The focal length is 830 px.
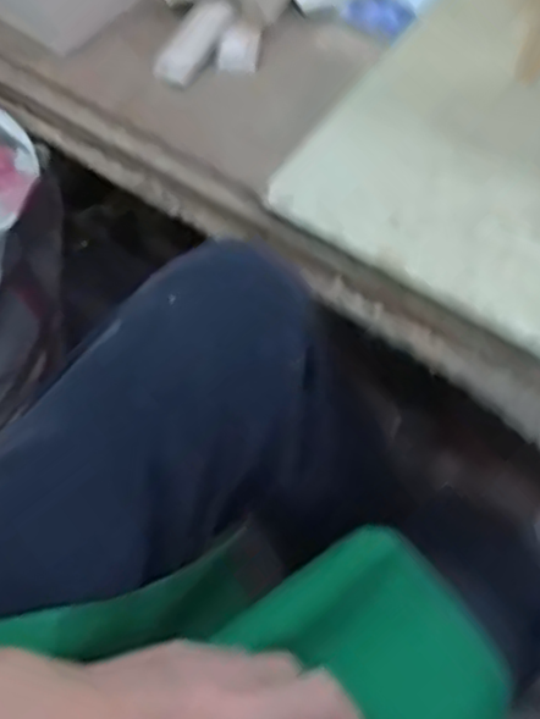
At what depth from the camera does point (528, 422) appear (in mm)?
540

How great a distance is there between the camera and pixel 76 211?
1.123m

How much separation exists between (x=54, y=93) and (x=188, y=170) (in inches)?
5.60

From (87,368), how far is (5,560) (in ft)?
0.325

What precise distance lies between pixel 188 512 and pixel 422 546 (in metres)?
0.213

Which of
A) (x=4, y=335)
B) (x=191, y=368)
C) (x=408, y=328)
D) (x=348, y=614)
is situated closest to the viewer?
(x=191, y=368)

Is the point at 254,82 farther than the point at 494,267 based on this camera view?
Yes

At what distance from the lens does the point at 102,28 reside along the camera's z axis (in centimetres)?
62.1

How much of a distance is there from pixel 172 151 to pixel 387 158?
0.151 metres

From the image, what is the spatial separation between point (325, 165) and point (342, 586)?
0.860ft

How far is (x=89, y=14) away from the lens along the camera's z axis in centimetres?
60.2

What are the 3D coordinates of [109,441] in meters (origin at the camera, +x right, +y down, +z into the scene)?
(-0.076, 0.037, 0.398)

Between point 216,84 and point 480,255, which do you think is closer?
point 480,255

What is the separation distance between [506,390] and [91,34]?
0.407 metres

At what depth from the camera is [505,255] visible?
0.526 metres

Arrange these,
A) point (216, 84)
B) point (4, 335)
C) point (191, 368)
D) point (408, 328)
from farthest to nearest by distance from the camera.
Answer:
point (4, 335) > point (216, 84) > point (408, 328) > point (191, 368)

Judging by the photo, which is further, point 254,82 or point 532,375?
point 254,82

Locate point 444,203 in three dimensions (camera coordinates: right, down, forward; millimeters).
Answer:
(114, -103, 539)

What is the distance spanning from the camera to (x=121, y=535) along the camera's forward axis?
401 millimetres

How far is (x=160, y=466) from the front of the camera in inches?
15.95

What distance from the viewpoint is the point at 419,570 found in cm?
51.3

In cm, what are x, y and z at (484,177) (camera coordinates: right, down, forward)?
(14.3, -12.2, 54.7)

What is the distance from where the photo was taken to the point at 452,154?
1.814ft
